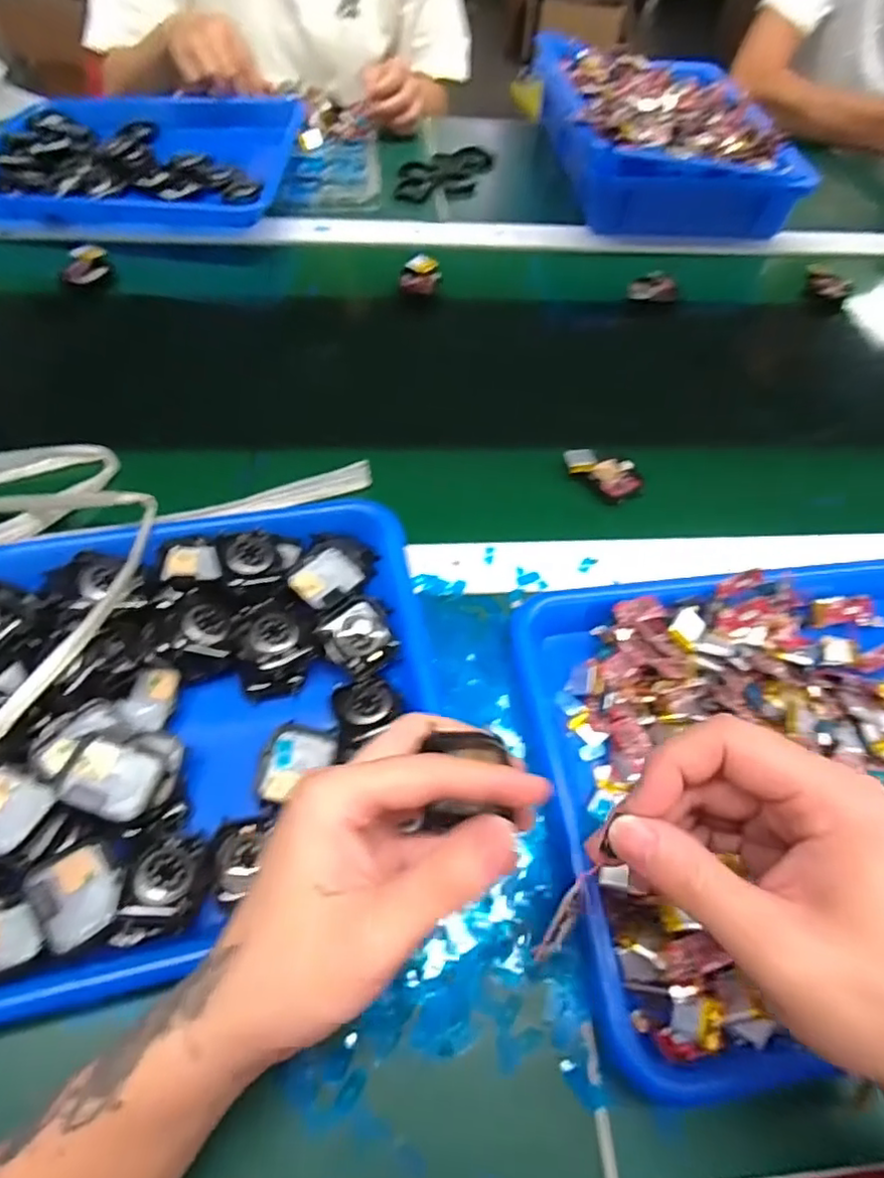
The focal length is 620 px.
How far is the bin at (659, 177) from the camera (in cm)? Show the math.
Edges: (541, 123), (819, 181)
Real span ≈ 33.6 cm
Span in pixels = √((819 − 541)² + (181 − 123)²) = 284 px
Depth = focal length × real span ÷ span in pixels = 620 × 33.6 ÷ 284 = 73.4 cm
